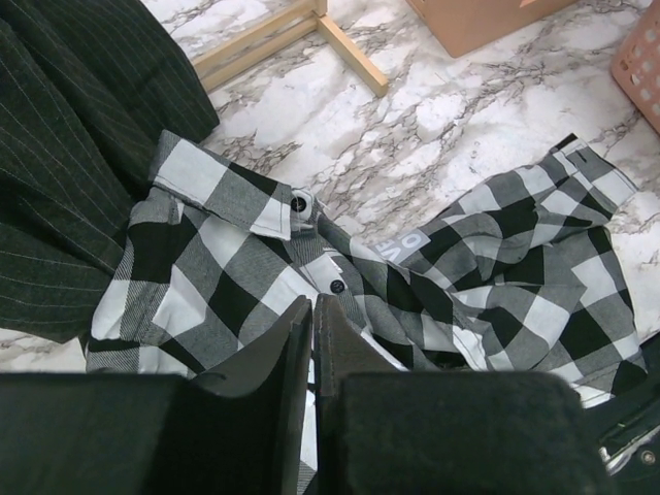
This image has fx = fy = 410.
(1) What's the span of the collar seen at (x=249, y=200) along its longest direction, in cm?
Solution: My estimate is 10.3 cm.
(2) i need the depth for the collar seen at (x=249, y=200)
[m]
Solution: It's 0.298 m away.
